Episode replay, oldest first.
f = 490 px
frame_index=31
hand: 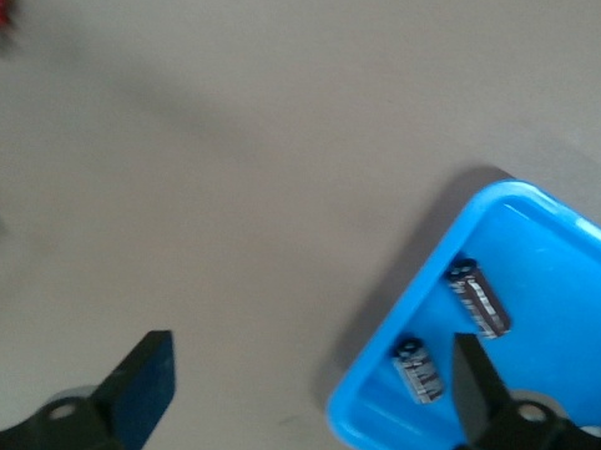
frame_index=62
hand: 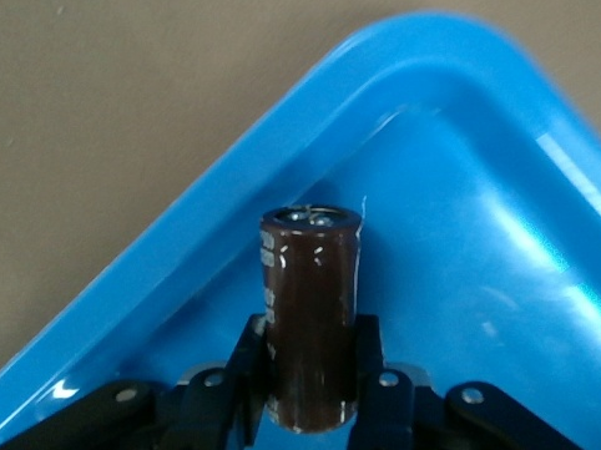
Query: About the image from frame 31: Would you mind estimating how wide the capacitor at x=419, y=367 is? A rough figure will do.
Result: 27 millimeters
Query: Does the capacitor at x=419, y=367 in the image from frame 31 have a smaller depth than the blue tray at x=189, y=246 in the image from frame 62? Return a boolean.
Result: False
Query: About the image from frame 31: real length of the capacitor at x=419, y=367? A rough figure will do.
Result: 52 millimeters
